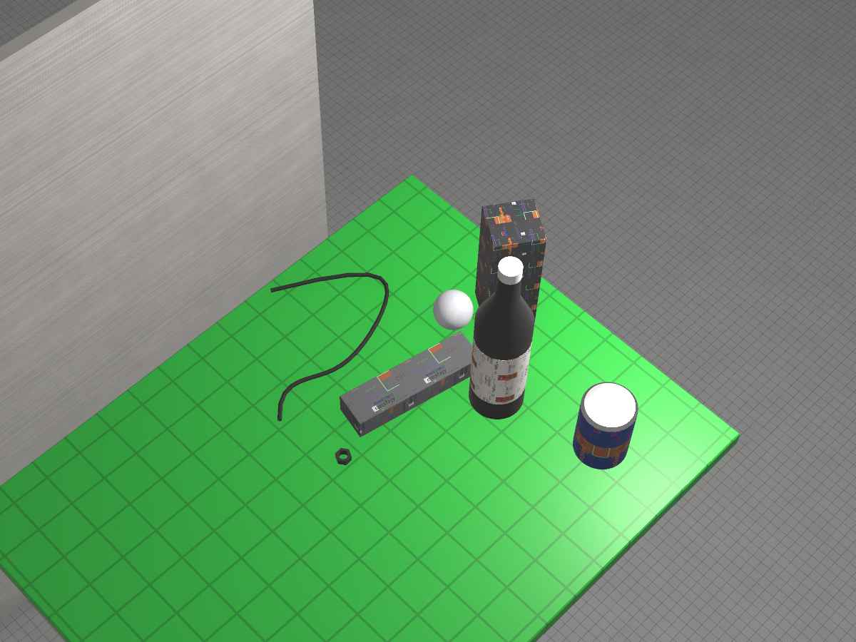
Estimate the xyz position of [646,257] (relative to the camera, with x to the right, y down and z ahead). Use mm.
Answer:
(462, -135, 3081)

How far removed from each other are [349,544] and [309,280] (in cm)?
41.7

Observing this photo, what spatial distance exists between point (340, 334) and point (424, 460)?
233 millimetres

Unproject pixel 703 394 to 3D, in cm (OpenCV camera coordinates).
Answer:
(54.8, 14.5, 289.5)

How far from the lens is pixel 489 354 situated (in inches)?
72.92

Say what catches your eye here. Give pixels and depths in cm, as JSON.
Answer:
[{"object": "ball", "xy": [453, 309], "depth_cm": 201.6}]

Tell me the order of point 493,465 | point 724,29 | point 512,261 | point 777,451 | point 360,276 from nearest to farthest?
point 512,261, point 493,465, point 360,276, point 777,451, point 724,29

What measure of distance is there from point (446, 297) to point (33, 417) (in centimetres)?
71.6

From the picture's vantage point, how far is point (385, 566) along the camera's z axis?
1.86 meters

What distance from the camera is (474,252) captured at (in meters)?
2.14

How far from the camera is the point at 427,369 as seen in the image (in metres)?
1.98

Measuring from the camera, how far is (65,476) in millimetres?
1920

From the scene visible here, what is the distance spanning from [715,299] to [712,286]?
34 millimetres

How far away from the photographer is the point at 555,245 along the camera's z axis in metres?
3.10

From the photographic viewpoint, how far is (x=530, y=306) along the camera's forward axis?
6.650 feet

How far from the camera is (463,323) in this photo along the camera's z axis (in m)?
2.03

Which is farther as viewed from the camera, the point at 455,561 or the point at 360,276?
the point at 360,276

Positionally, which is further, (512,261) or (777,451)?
(777,451)
